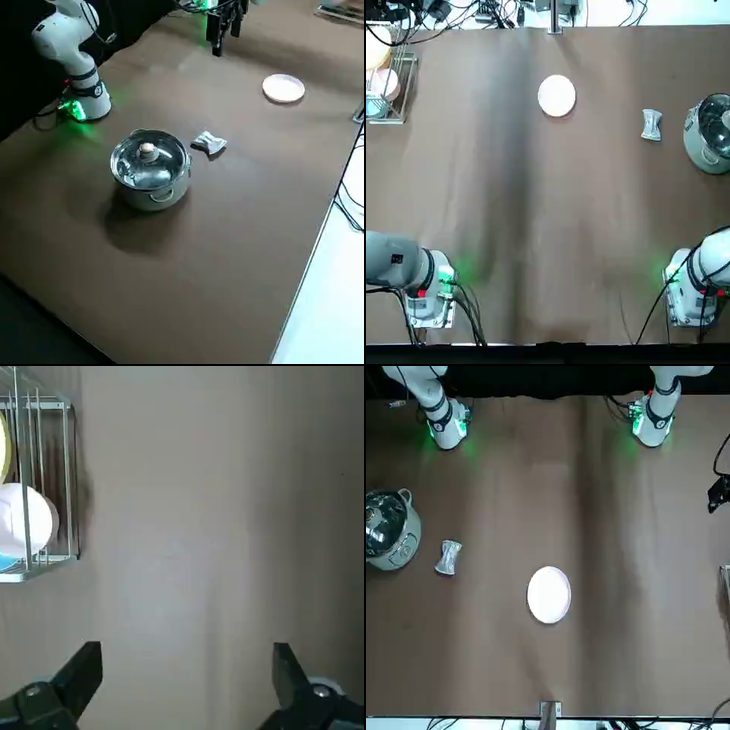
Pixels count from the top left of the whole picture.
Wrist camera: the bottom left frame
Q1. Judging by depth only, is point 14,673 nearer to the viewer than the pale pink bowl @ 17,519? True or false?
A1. False.

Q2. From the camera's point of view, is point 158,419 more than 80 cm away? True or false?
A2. False.

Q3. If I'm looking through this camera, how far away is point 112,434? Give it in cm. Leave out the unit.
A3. 58.5

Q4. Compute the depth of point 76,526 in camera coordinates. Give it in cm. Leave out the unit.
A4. 61.4

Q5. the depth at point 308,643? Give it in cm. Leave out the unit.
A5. 58.0

